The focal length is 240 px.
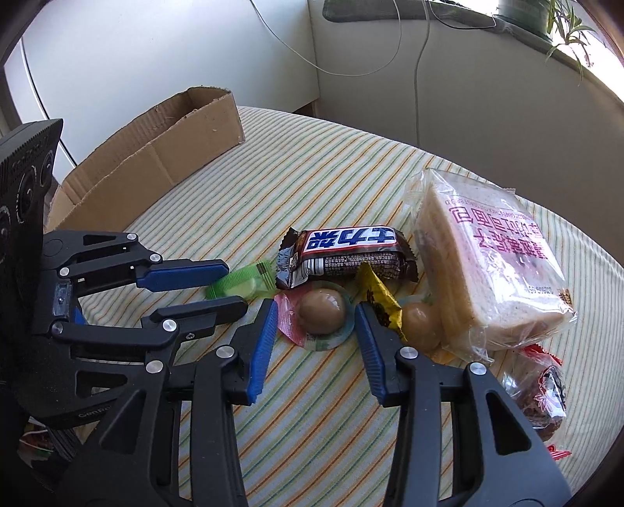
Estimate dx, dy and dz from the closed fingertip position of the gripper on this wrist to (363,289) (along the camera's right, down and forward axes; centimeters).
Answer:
(2.7, -1.3, 0.2)

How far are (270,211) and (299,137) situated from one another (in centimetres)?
10.7

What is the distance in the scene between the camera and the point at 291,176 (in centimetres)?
20.3

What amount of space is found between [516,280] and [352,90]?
0.621 metres

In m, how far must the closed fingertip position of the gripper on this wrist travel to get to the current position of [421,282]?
0.066

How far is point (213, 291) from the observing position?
0.143m

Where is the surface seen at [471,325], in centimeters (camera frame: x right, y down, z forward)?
(6.5, 3.3, 7.9)

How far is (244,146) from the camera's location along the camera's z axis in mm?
249

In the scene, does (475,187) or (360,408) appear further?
(475,187)

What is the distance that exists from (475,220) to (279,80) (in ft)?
1.874

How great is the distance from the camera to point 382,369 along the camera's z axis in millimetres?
72

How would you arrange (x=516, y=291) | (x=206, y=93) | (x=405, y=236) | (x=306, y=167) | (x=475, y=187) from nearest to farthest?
1. (x=516, y=291)
2. (x=475, y=187)
3. (x=405, y=236)
4. (x=306, y=167)
5. (x=206, y=93)

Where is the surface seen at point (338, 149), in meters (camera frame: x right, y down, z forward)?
(0.024, -0.095, 0.219)

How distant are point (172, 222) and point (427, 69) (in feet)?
1.786

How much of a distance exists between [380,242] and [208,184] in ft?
0.570

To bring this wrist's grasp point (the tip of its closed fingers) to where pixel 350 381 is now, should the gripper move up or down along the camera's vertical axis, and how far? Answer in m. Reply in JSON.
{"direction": "down", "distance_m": 0.033}

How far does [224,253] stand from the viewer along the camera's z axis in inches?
6.49

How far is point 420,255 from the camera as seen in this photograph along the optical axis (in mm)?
144

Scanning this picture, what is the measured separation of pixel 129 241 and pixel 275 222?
106 millimetres

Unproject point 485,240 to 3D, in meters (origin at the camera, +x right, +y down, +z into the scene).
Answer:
(0.083, -0.003, 0.095)

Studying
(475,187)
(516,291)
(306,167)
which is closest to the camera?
(516,291)

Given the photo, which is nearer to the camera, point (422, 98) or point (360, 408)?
point (360, 408)

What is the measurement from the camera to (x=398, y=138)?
1.806ft

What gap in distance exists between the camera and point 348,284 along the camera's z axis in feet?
0.453

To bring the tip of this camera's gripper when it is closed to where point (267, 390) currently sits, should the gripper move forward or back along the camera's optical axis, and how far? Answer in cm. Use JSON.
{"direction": "back", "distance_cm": 1.9}

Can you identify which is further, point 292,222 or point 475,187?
point 292,222

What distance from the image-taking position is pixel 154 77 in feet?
0.854
